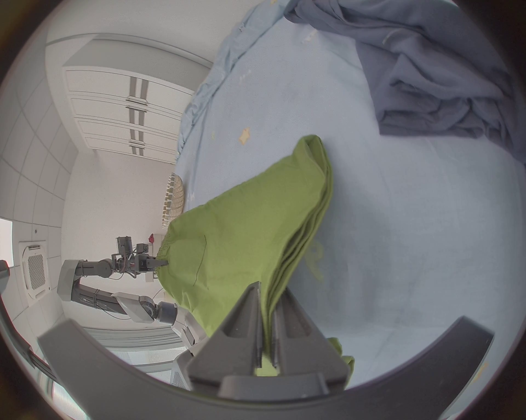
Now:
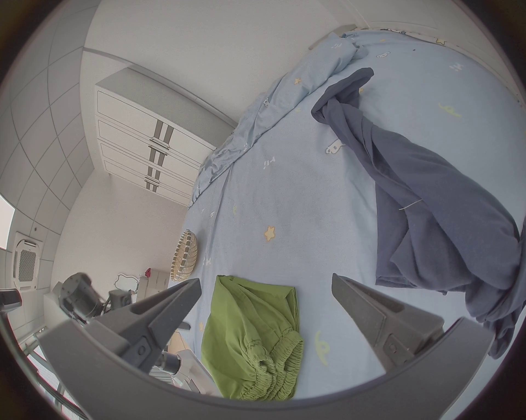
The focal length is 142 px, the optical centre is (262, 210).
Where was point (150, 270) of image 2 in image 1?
[153, 235]
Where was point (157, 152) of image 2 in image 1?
[136, 111]
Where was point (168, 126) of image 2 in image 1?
[143, 80]
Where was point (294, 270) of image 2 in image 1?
[270, 157]
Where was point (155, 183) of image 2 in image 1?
[140, 145]
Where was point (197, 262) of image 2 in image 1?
[184, 203]
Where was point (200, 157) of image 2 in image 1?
[181, 107]
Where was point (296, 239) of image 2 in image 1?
[270, 125]
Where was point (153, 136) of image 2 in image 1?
[129, 95]
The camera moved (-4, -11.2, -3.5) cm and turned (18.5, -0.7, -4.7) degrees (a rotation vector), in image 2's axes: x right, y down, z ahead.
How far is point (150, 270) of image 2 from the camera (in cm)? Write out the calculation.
Match in image 1: (153, 235)
Lens distortion: too large to triangulate
Depth by eye ≈ 240.8 cm
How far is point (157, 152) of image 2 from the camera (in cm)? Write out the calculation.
Match in image 1: (136, 111)
Lens distortion: too large to triangulate
Depth by eye ≈ 134.0 cm
